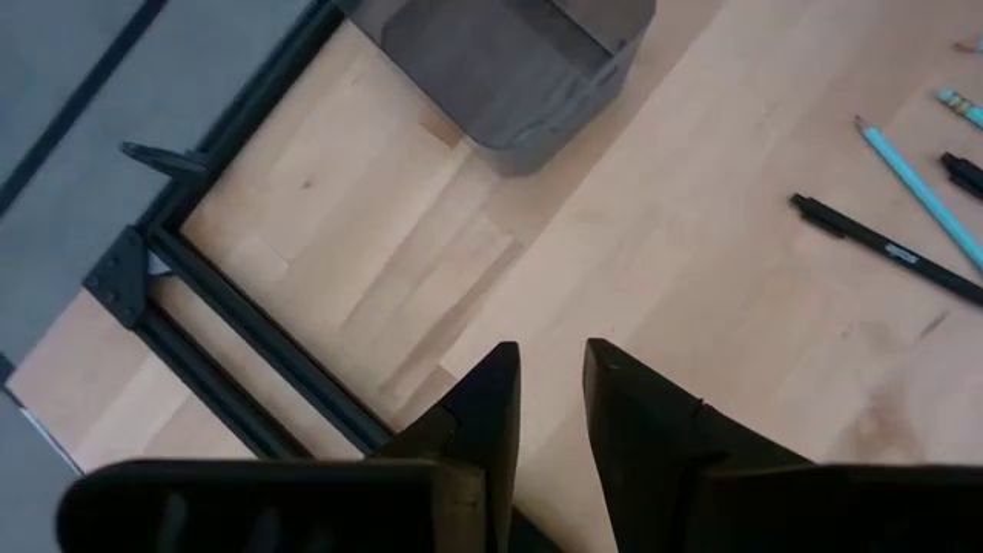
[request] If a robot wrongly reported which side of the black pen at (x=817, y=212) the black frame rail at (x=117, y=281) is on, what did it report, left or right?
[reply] right
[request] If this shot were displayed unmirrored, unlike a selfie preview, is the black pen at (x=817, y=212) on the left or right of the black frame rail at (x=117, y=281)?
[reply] right
